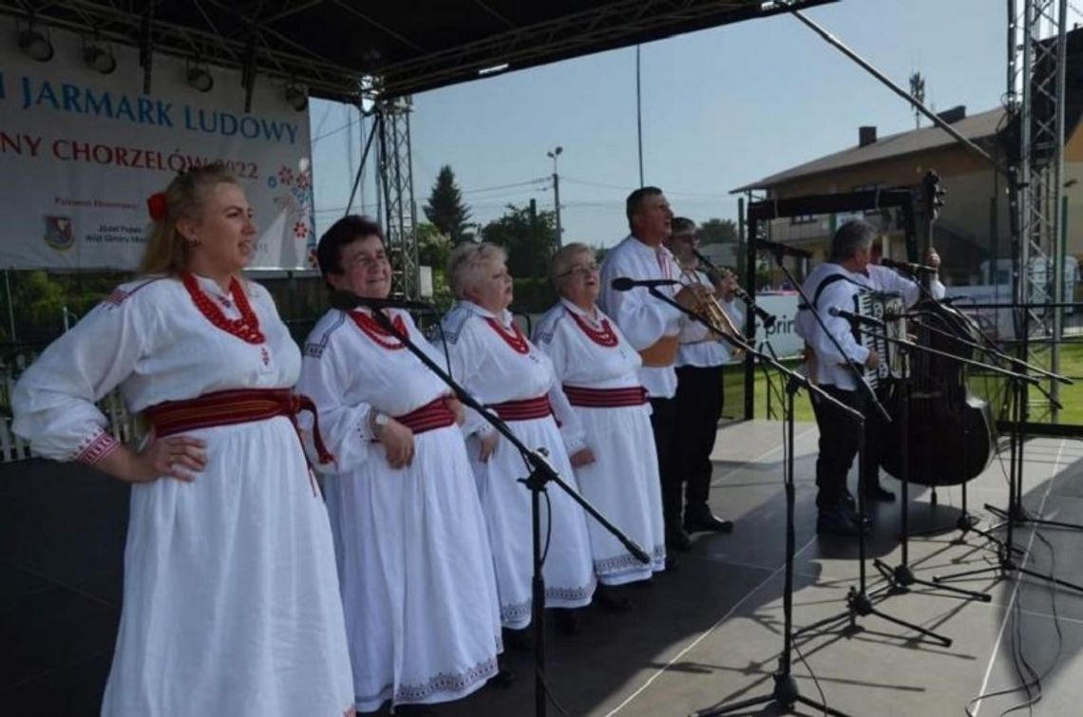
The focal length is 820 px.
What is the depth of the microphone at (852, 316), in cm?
354.7
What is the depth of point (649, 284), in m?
3.141
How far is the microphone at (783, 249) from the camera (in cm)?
372.9
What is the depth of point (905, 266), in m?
4.852
